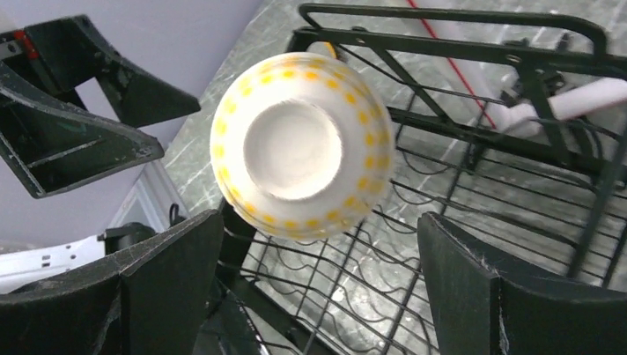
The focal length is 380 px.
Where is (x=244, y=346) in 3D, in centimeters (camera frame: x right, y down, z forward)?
(-9.8, 24.0, 55.1)

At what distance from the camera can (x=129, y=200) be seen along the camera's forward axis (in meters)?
0.850

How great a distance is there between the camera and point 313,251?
519 mm

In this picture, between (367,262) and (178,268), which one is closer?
(178,268)

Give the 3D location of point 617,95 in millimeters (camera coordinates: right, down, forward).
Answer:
(272, -73, 323)

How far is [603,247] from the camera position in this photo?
0.325 m

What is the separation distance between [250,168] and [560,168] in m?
0.320

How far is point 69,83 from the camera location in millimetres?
306

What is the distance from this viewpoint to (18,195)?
0.731 metres

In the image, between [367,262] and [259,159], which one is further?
[367,262]

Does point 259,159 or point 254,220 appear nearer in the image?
point 259,159

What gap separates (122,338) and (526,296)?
8.1cm

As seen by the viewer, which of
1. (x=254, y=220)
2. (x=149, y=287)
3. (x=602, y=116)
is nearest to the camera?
(x=149, y=287)

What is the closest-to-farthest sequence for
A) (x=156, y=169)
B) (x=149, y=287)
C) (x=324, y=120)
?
(x=149, y=287)
(x=324, y=120)
(x=156, y=169)

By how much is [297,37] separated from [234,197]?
4.74 inches

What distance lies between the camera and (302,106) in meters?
0.197

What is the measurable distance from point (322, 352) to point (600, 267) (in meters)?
0.290

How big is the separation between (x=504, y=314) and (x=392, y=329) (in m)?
0.370

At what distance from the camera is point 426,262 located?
133 mm

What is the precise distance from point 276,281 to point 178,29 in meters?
0.490

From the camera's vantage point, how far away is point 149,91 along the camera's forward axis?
0.337 meters

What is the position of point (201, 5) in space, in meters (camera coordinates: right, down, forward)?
(-0.206, -0.316, 0.707)

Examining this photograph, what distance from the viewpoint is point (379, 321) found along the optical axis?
43.3cm
